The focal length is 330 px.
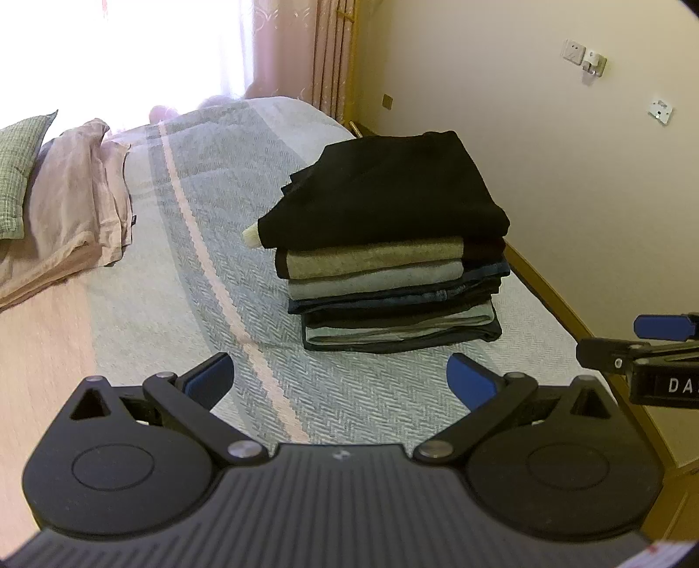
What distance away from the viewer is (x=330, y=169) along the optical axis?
0.432 meters

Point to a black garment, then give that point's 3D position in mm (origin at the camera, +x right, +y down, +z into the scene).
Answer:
(389,192), at (55, -118, 403)

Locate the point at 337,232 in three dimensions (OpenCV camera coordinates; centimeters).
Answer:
(-1.1, -6.3, 38.4)

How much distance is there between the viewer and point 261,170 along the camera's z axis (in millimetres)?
757

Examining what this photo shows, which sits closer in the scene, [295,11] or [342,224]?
[342,224]

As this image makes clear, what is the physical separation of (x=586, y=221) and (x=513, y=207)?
414mm

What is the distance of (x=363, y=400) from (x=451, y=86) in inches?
64.86

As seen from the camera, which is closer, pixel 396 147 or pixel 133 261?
pixel 396 147

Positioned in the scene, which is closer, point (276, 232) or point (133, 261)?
point (276, 232)

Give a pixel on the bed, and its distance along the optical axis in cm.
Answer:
(184, 271), 55.4 cm

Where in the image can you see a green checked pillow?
(18, 171)

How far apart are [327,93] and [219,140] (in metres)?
1.170

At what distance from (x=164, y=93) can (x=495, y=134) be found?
1650mm

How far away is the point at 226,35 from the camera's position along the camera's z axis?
3.860 ft

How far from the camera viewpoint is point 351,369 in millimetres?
475

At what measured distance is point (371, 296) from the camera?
440mm

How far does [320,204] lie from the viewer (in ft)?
1.262

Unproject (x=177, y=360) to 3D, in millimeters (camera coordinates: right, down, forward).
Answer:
(-261, 115, 448)

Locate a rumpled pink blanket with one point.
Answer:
[70, 206]

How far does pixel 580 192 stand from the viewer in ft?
3.688

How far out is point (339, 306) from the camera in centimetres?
44.4
